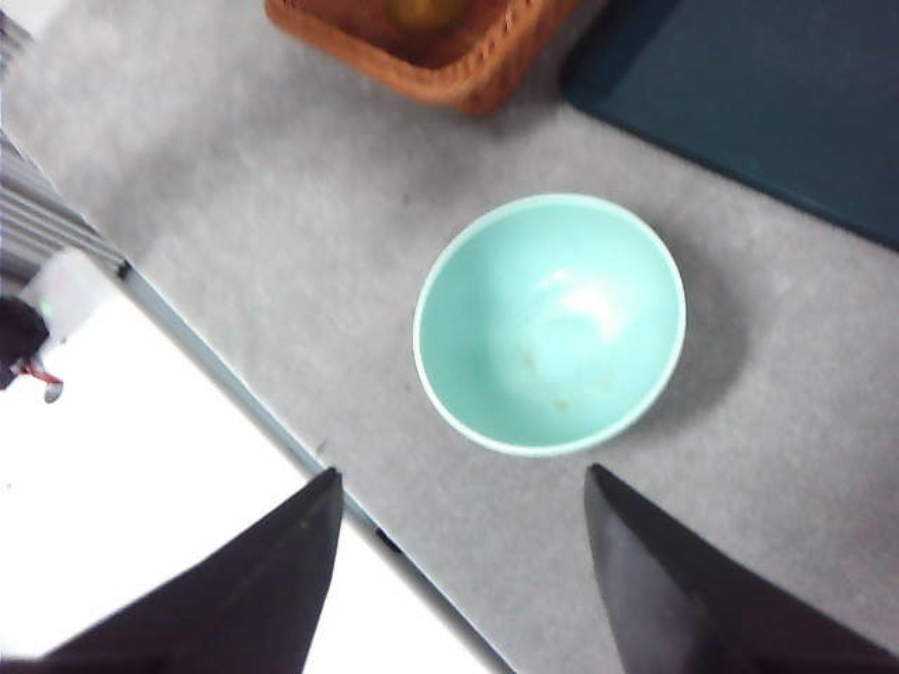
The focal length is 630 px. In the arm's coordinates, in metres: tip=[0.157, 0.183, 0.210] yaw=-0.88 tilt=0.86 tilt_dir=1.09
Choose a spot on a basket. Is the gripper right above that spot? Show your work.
Basket: pixel (467, 69)
Spot straight below the gripper: (633, 555)
Offset right in the picture ~ -0.049 m
Offset up in the picture ~ 0.233 m
Picture right, in the arm's axes = (cos(yaw), sin(yaw)) = (cos(-0.88), sin(-0.88)) = (0.637, -0.771)
Picture up, in the arm's axes = (-sin(yaw), cos(yaw)) = (0.771, 0.637)
Move = offset right * picture right + offset up * picture up = -0.049 * (0.637, -0.771) + 0.233 * (0.771, 0.637) = (0.148, 0.186) m
Goal = tip + move = (0.157, 0.183) + (0.148, 0.186) = (0.305, 0.369) m
Length of the move = sqrt(0.148**2 + 0.186**2) = 0.238 m
Lined up (within 0.02 m)? 0.238 >= 0.02, so no
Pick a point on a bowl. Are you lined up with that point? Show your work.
Bowl: pixel (551, 309)
Spot straight below the gripper: (633, 555)
Offset right in the picture ~ -0.029 m
Offset up in the picture ~ 0.123 m
Picture right, in the arm's axes = (cos(yaw), sin(yaw)) = (cos(-0.88), sin(-0.88)) = (0.637, -0.771)
Picture up, in the arm's axes = (-sin(yaw), cos(yaw)) = (0.771, 0.637)
Move = offset right * picture right + offset up * picture up = -0.029 * (0.637, -0.771) + 0.123 * (0.771, 0.637) = (0.076, 0.101) m
Goal = tip + move = (0.157, 0.183) + (0.076, 0.101) = (0.233, 0.284) m
Length of the move = sqrt(0.076**2 + 0.101**2) = 0.126 m
Lined up (within 0.02 m)? 0.126 >= 0.02, so no
